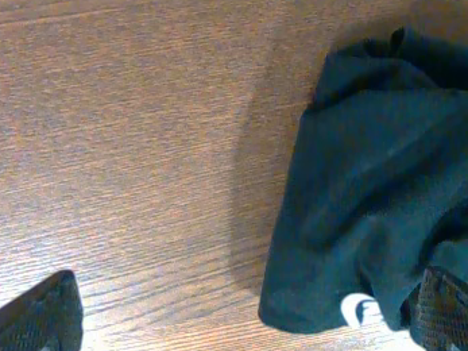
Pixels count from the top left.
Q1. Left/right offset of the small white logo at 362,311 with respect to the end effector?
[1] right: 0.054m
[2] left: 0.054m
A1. 1

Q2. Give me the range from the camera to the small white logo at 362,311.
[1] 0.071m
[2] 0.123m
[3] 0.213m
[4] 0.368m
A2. 3

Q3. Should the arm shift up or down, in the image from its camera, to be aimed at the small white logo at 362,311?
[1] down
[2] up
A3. 1

